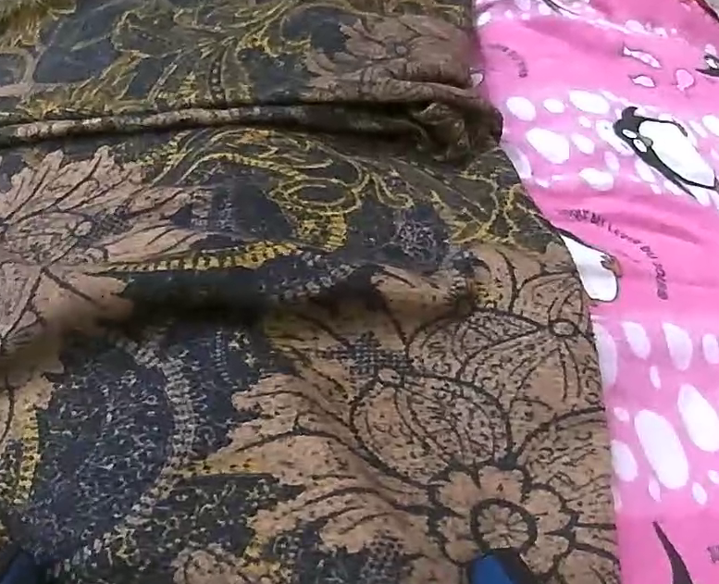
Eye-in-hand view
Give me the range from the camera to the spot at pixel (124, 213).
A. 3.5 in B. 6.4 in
B
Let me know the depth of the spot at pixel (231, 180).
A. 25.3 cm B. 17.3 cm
B
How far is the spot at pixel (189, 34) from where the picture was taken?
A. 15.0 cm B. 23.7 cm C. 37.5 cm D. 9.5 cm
B
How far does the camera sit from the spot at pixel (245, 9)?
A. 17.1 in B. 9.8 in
B
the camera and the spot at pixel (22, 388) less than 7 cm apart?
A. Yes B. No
B
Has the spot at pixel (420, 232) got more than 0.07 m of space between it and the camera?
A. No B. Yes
B
